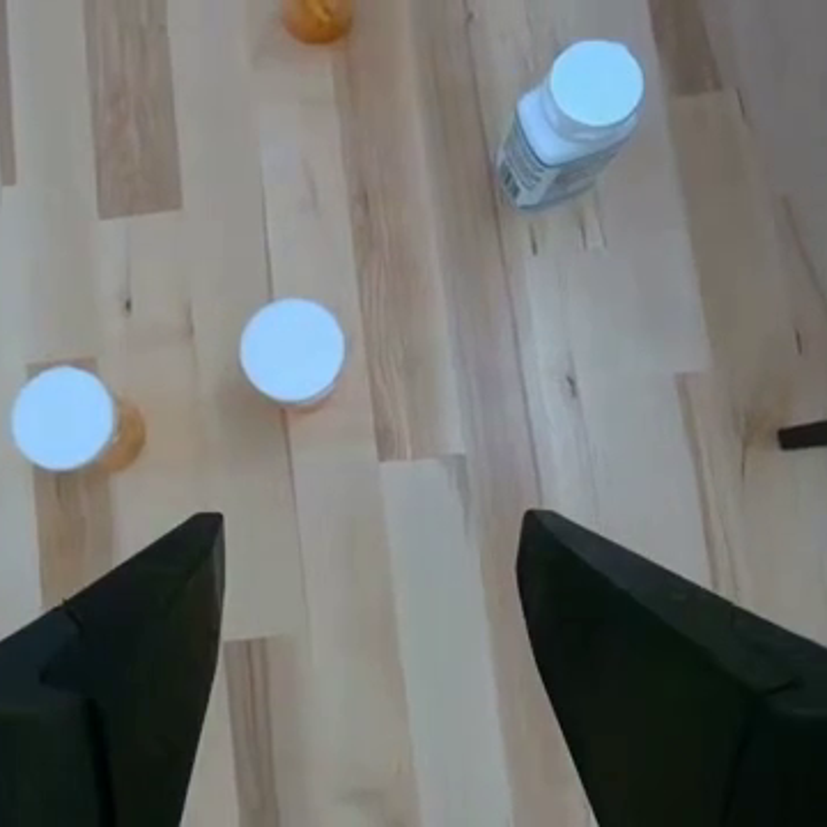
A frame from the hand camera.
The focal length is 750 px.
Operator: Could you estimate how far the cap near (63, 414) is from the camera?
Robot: 0.321 meters
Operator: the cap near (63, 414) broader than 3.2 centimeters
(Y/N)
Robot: Y
